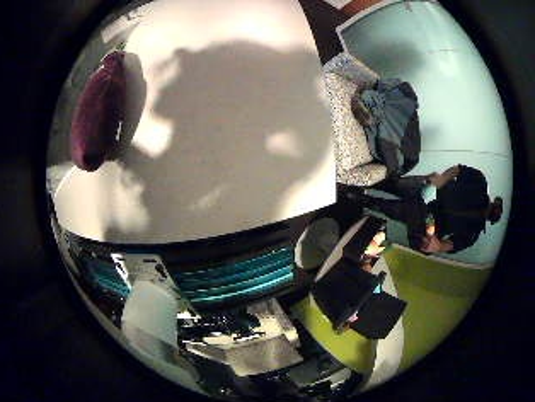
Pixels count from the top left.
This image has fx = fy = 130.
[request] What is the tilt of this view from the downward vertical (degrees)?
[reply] Approx. 25°
